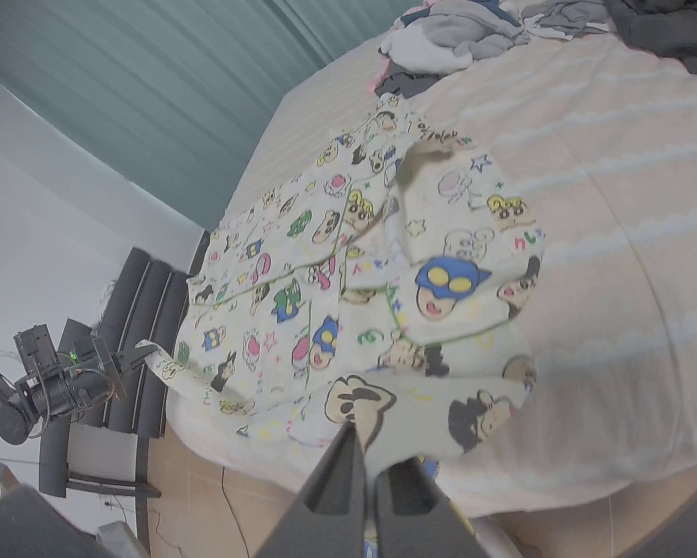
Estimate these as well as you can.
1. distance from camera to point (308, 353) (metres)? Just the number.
0.234
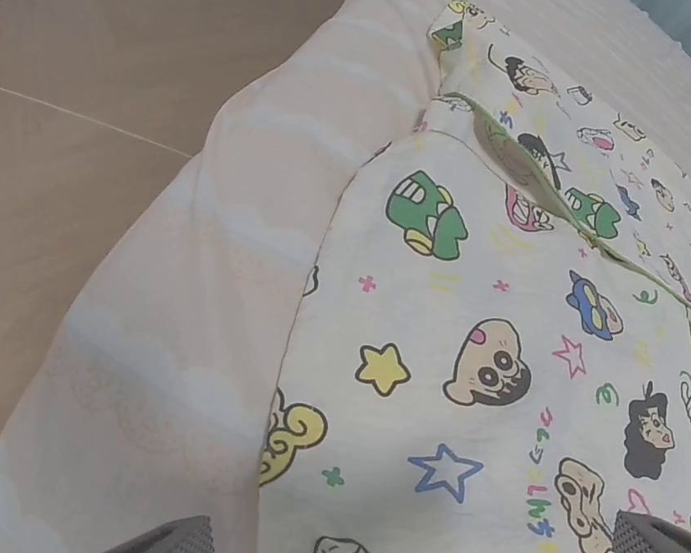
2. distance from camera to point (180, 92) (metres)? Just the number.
0.791
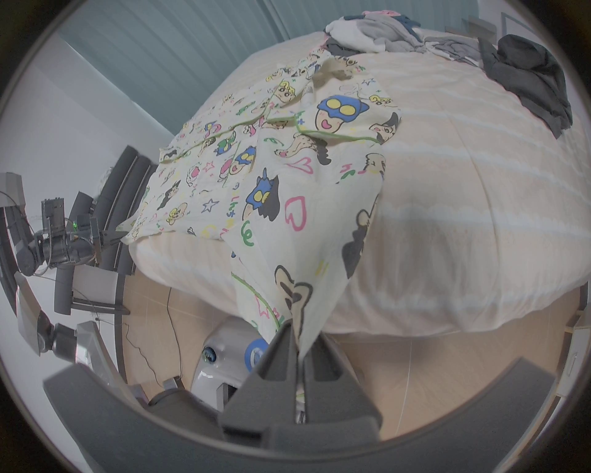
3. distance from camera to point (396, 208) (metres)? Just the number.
0.122
